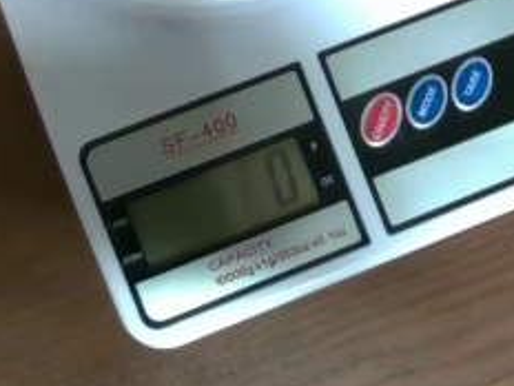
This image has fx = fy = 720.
**Question:** The display — how wide is it in reality? Roughly is fine.
**Answer:** ~20 mm

**Question:** Find the real distance, not the image one, between the scale near x=313, y=89 and the display near x=253, y=189. Roughly is fine.
**Answer:** ~33 mm

**Question:** Can u tell how long the display is
Roughly is fine.
**Answer:** ~51 mm

